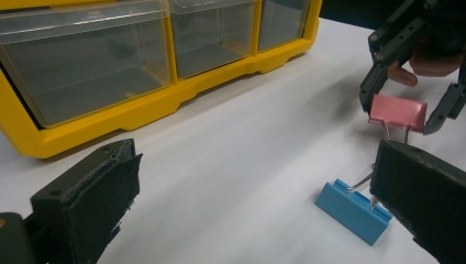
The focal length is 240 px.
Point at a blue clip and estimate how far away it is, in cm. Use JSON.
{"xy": [343, 204], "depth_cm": 15.5}
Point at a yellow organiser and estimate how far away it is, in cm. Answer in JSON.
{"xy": [107, 61], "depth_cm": 18.9}
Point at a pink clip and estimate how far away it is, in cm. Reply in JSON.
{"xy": [400, 112], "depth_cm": 20.2}
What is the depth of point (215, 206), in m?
0.169
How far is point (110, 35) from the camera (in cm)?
18.0
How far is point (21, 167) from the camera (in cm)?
18.7
